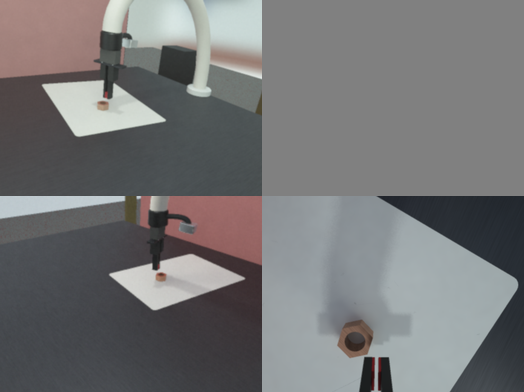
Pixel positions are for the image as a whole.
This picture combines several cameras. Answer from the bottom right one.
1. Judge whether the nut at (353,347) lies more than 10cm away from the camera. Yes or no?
Yes
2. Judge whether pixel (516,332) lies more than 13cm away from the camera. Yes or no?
Yes
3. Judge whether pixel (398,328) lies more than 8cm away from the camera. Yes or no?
Yes
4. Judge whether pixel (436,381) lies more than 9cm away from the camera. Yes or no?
Yes
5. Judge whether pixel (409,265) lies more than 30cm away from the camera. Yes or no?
No
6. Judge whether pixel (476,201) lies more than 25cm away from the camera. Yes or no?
No
